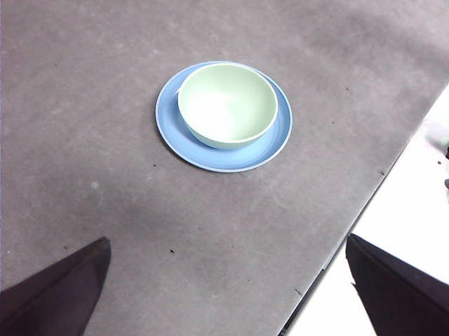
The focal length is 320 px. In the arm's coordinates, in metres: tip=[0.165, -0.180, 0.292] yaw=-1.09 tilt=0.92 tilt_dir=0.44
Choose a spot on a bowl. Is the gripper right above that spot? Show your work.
Bowl: pixel (229, 104)
Where the gripper would land: (218, 325)
Offset right in the picture ≈ 0.011 m
Offset up in the picture ≈ 0.306 m
Picture right, in the arm's axes = (cos(yaw), sin(yaw)) = (cos(-1.09), sin(-1.09)) = (0.462, -0.887)
Picture up, in the arm's axes = (-sin(yaw), cos(yaw)) = (0.887, 0.462)
Move = offset right × picture right + offset up × picture up = 0.011 × (0.462, -0.887) + 0.306 × (0.887, 0.462) = (0.277, 0.132) m
Goal = tip + move = (0.165, -0.180) + (0.277, 0.132) = (0.442, -0.048) m
Distance to move = √(0.277² + 0.132²) = 0.307 m
Lined up (within 0.02 m)? 0.307 ≥ 0.02, so no
